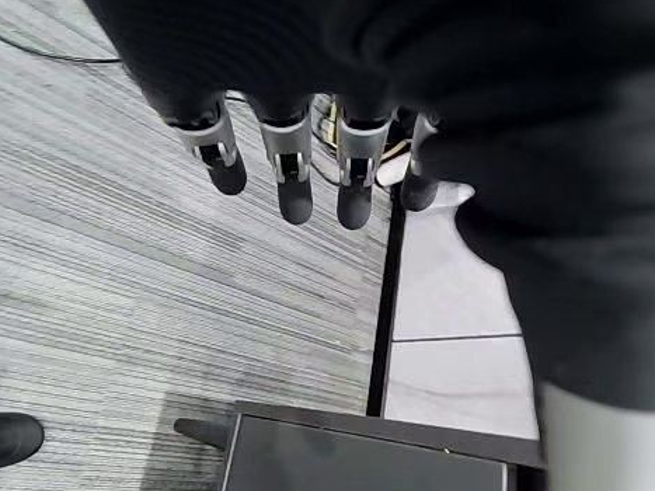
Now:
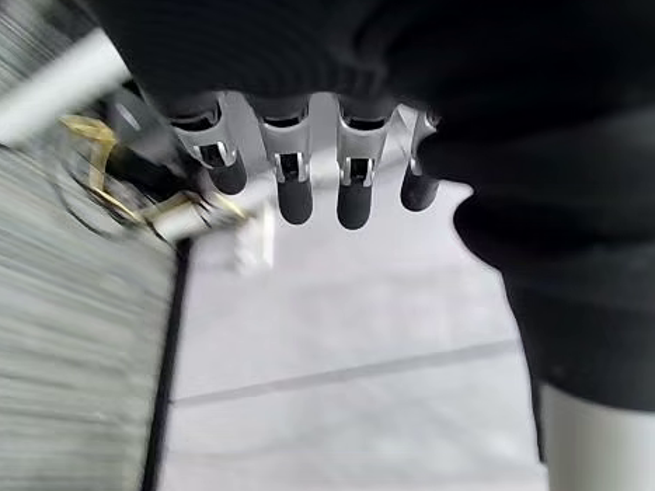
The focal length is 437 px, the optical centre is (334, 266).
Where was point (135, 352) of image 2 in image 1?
[361, 291]
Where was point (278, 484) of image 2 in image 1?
[502, 426]
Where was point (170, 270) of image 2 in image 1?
[387, 216]
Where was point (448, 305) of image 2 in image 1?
out of view
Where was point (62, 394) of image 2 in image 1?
[312, 321]
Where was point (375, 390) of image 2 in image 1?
hidden
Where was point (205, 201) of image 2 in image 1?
hidden
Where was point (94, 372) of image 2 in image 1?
[333, 305]
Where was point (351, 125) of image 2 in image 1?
on the gripper
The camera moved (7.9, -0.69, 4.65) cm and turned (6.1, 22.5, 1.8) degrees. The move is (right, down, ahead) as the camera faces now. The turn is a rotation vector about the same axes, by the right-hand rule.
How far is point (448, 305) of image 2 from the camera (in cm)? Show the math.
Same point in image 1: out of view, so can't triangulate
Depth ≈ 66.8 cm
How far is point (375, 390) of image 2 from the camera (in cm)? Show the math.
Same point in image 1: hidden, so can't triangulate
Depth ≈ 66.6 cm
